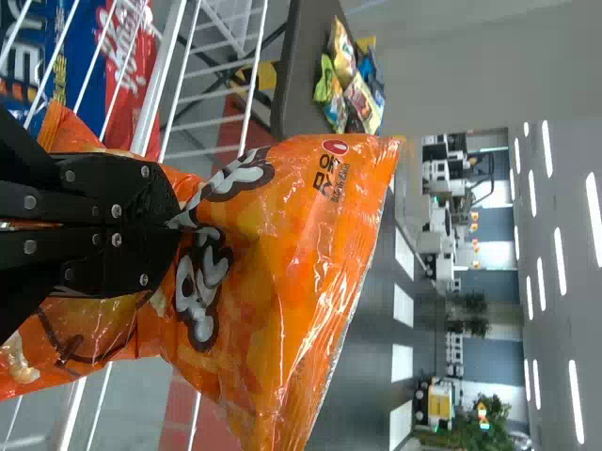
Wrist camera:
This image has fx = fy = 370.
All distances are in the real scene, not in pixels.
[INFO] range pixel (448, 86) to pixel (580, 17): 0.54 metres
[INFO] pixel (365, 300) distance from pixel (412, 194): 2.47 metres
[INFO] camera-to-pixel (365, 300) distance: 4.03 metres
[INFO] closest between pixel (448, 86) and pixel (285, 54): pixel (285, 54)
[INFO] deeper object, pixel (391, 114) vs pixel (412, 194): pixel (412, 194)
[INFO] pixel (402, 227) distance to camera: 5.79 metres
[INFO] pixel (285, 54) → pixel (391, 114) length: 1.16 metres
